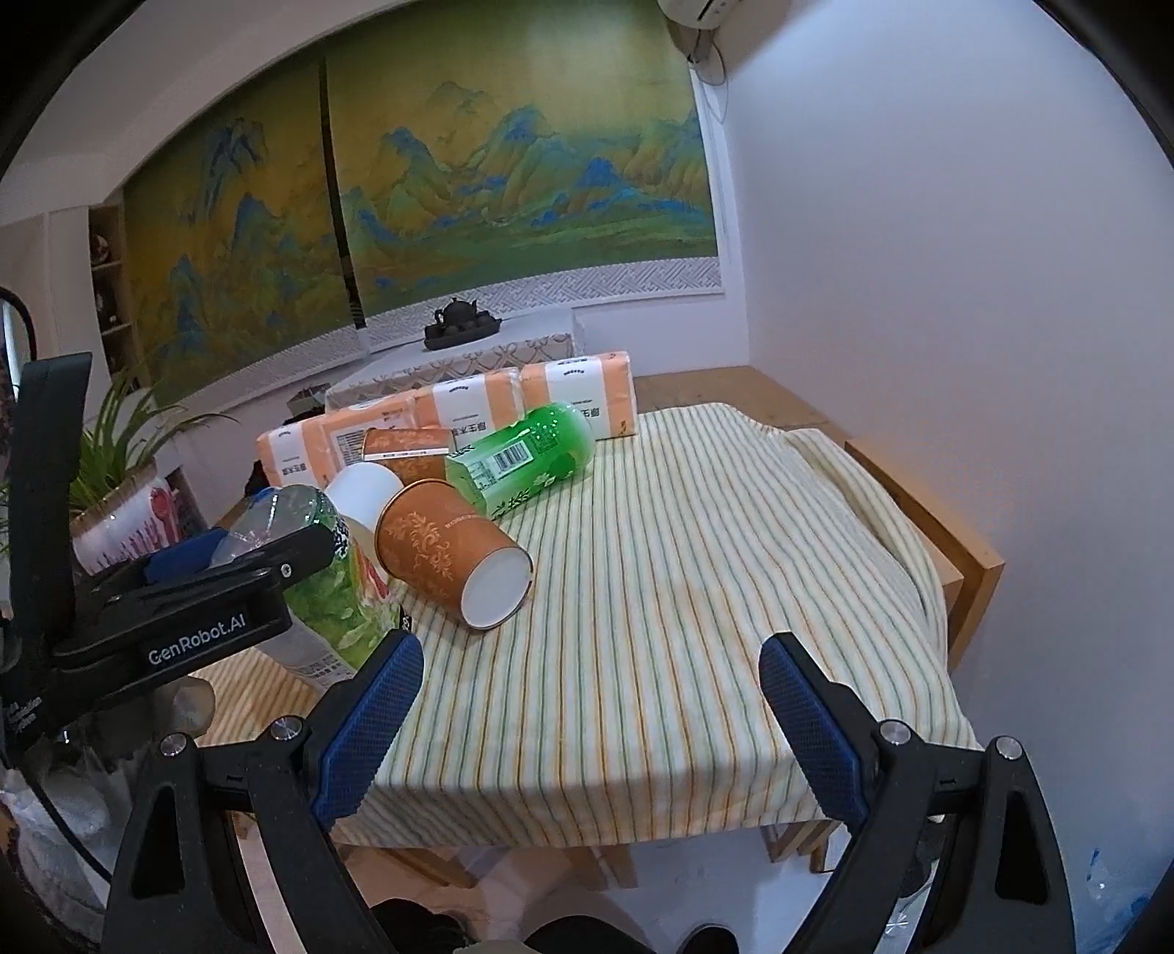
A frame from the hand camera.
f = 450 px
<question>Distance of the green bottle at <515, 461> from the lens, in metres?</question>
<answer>About 0.349 m.</answer>
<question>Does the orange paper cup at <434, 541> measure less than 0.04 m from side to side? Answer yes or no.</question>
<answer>No.</answer>
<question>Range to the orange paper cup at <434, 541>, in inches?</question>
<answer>About 9.5 in.</answer>
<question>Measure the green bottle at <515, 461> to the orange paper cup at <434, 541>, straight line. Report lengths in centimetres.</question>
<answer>About 12.4 cm.</answer>
